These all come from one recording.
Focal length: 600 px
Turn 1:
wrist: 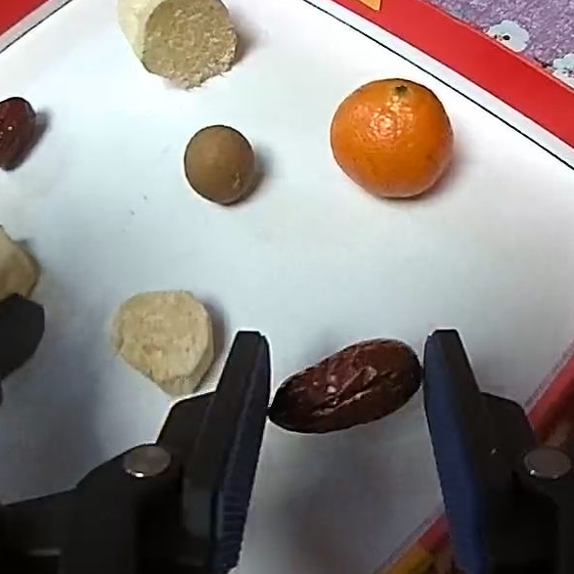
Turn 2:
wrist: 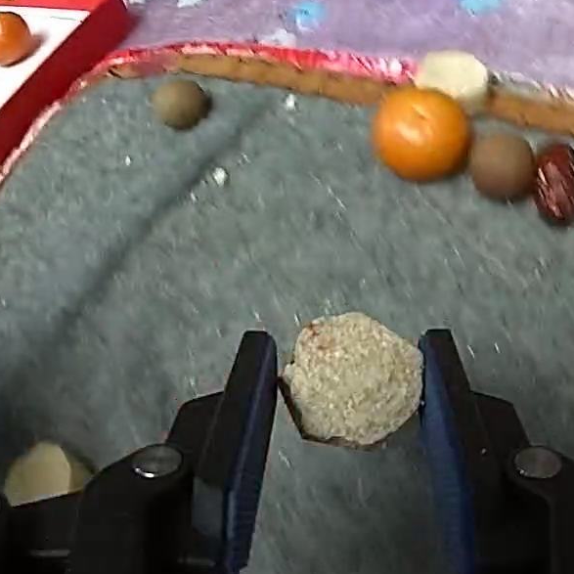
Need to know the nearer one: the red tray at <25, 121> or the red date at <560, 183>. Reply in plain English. Should be the red date.
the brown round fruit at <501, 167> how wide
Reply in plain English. roughly 0.024 meters
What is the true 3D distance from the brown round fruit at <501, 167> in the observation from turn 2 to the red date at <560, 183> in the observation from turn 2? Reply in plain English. They're about 0.021 meters apart.
